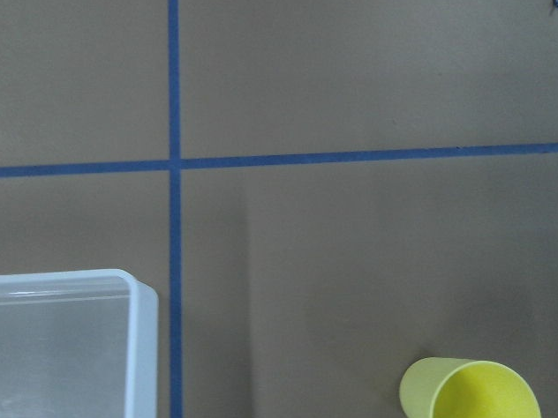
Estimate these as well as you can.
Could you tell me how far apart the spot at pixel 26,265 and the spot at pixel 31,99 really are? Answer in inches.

I get 5.8 in.

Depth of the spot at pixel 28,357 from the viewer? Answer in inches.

The camera is 12.7 in from the spot at pixel 28,357.

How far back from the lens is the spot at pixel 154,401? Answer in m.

It's 0.313 m away.

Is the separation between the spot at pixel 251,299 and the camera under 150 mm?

Nope.

